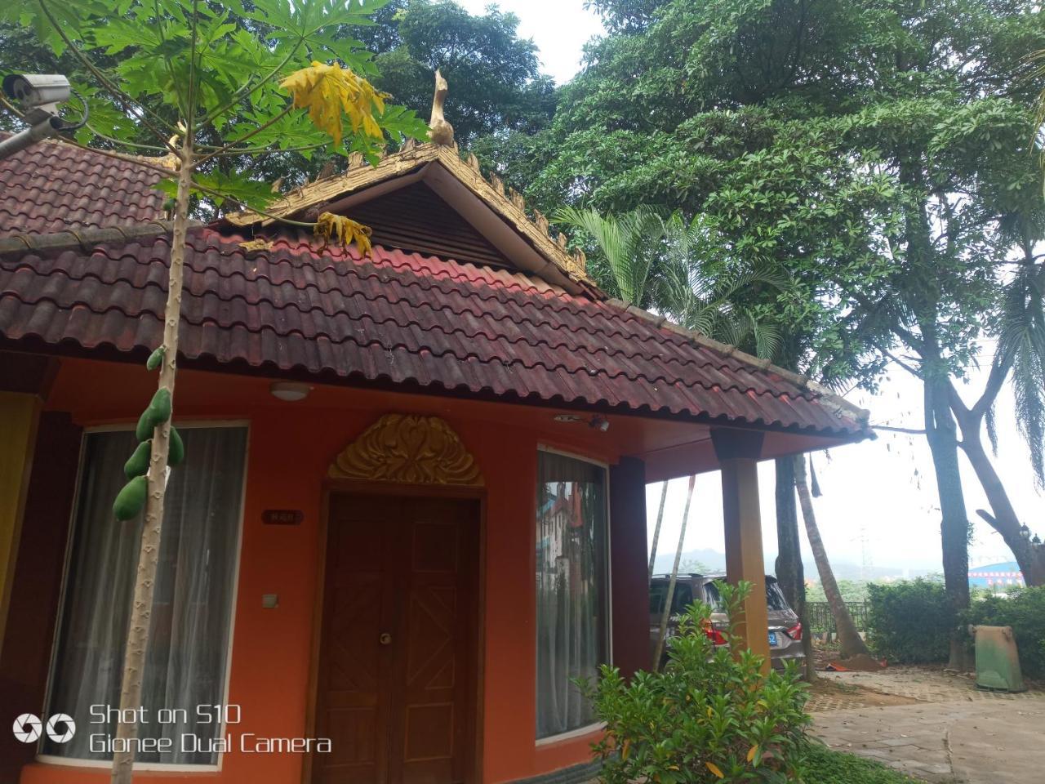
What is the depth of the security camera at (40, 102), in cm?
264.3
